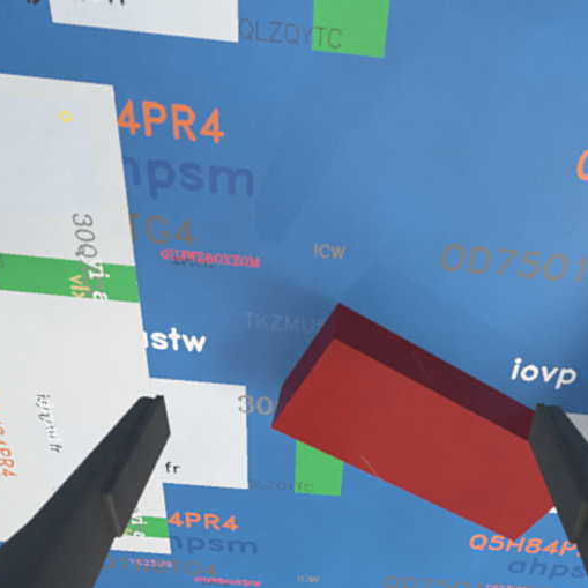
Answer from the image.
The block sits 4 cm from the gripper's fingertips.
On the wrist cam picture, pixel (185, 73) is away from where the fingers aim, vertically, by 8 cm up.
The forward offset of pixel (244, 36) from the gripper's fingertips along the approach axis is 5 cm.
Right now, pixel (149, 102) is 11 cm from the gripper tips.
The left/right displacement of pixel (244, 36) relative to the tool tip is 3 cm left.
The side of the gripper that pixel (185, 73) is on is the left.
